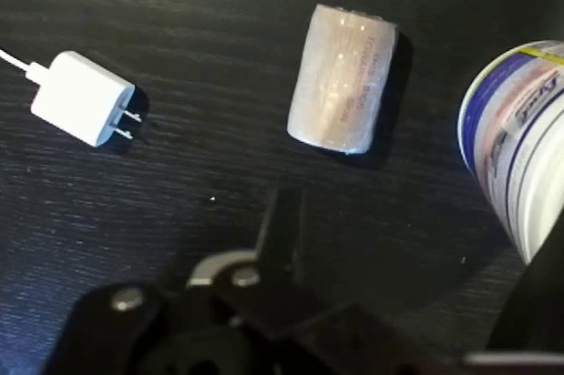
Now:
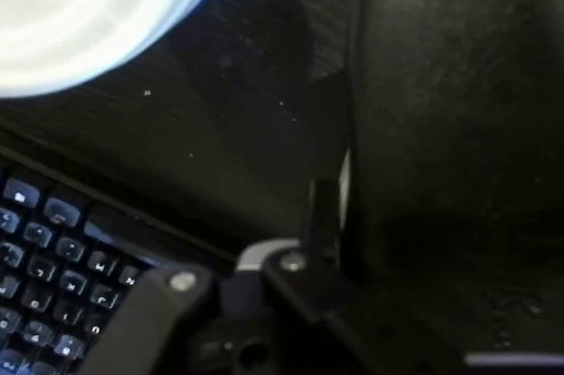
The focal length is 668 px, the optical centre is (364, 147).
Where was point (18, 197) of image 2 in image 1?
out of view
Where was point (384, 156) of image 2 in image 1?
moved
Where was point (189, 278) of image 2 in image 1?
on the gripper
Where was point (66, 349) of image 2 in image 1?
out of view
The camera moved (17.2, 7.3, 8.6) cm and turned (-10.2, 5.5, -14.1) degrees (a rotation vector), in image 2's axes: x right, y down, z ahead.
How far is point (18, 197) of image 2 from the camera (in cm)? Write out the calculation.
Match in image 1: out of view, so can't triangulate
Depth by eye: about 37.2 cm
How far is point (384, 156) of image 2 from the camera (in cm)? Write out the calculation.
Match in image 1: it moved, so can't triangulate
Depth by eye: about 13.5 cm
